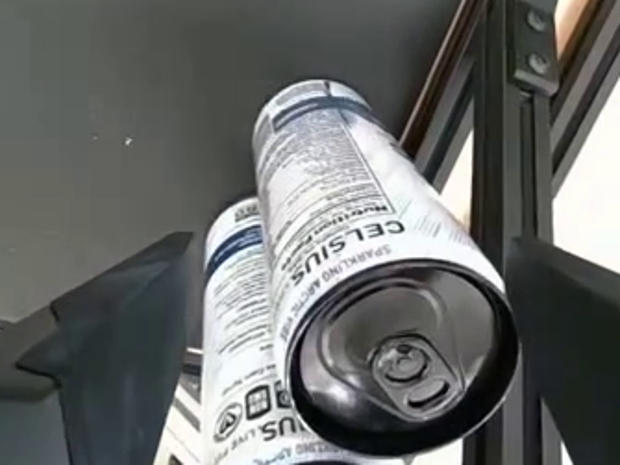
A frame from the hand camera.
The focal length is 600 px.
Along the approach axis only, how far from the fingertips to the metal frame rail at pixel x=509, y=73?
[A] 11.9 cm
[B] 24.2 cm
A
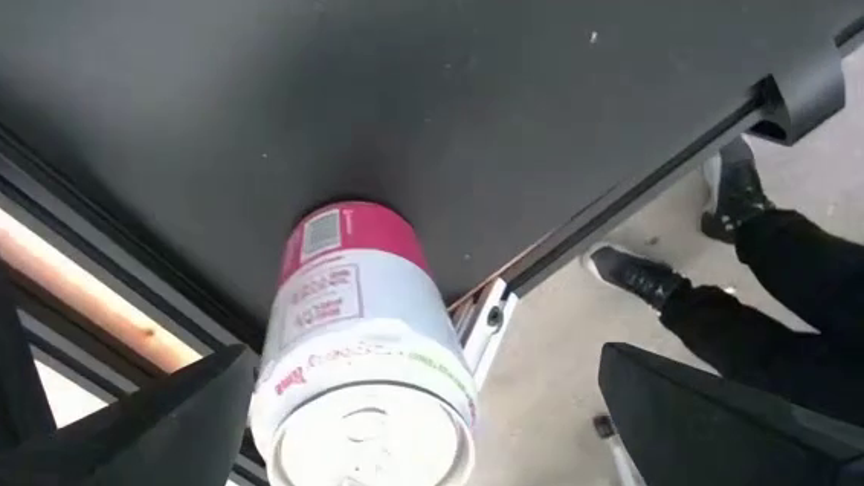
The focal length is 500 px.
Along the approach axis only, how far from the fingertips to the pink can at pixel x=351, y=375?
1.8 cm
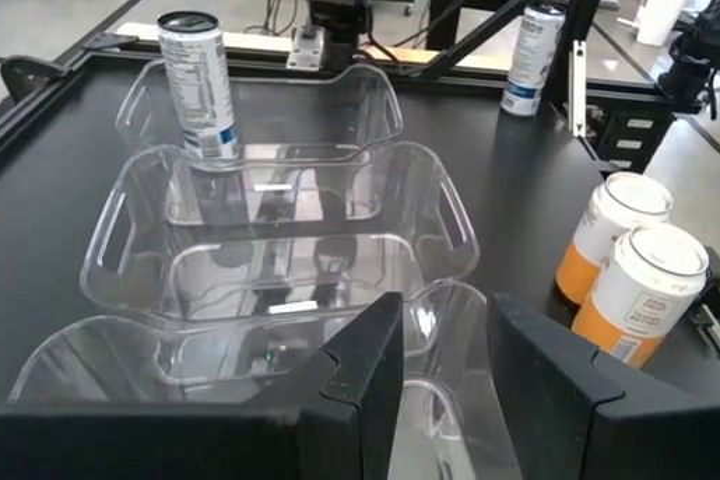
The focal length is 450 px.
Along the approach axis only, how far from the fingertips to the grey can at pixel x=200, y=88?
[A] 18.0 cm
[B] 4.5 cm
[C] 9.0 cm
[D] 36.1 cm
D
